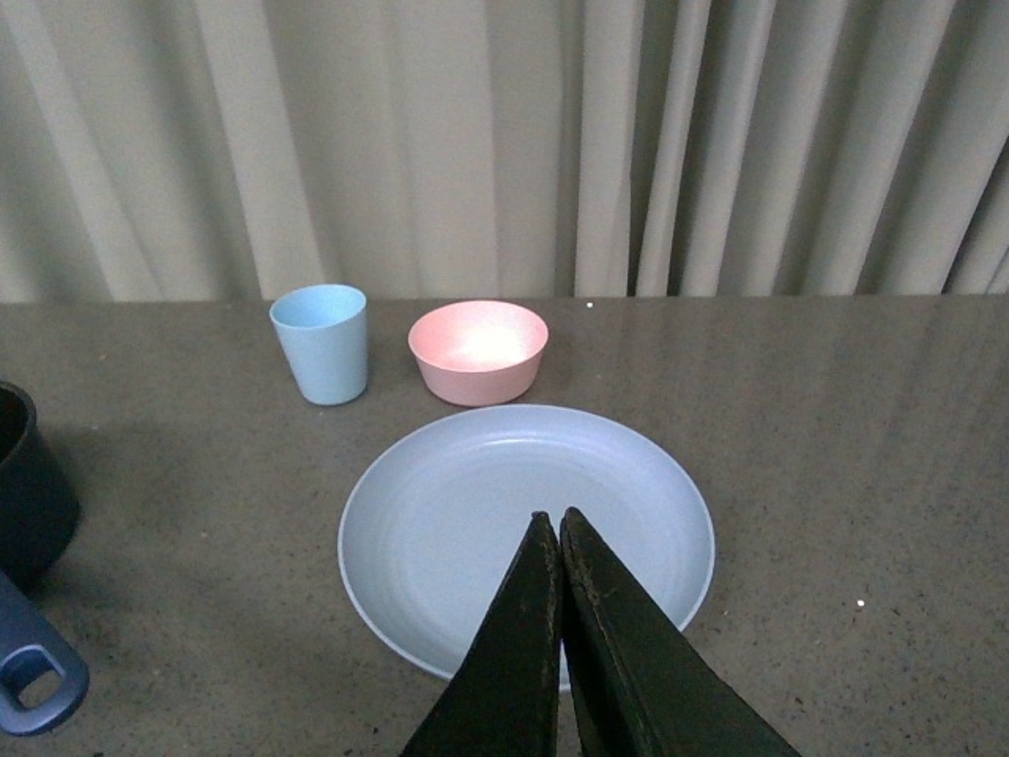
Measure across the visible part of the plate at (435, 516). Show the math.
True size ≈ 22.4 cm
Edge pixels: (341, 569), (699, 493)
Apparent size = sqrt((699 - 341)^2 + (569 - 493)^2) = 366 px
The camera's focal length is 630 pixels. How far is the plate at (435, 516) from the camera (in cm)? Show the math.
Distance = focal length * true size / apparent size = 630 * 22.4 / 366 = 38.6 cm
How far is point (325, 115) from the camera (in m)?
0.61
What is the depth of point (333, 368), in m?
0.51
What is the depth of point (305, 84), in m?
0.58
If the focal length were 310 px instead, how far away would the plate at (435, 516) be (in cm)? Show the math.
Distance = focal length * true size / apparent size = 310 * 22.4 / 366 = 19.0 cm
